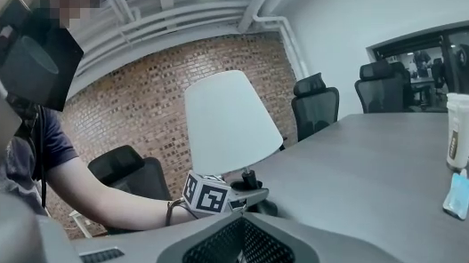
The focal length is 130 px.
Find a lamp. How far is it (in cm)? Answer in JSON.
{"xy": [231, 131], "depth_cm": 21.0}
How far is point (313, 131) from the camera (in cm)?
117.8
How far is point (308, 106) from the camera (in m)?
1.175
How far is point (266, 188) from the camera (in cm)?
33.2
